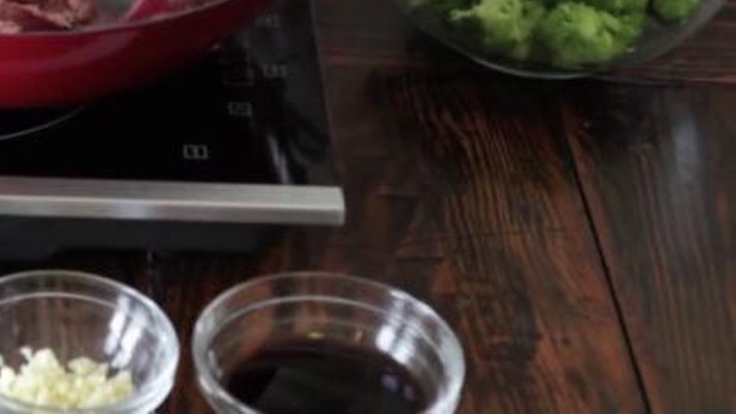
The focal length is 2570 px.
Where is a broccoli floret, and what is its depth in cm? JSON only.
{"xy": [585, 34], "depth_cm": 136.0}
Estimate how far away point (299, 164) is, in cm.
125.9
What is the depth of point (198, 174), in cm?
124.9
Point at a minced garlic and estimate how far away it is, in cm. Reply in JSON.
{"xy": [60, 382], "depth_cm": 116.1}
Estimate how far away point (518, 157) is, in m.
1.345
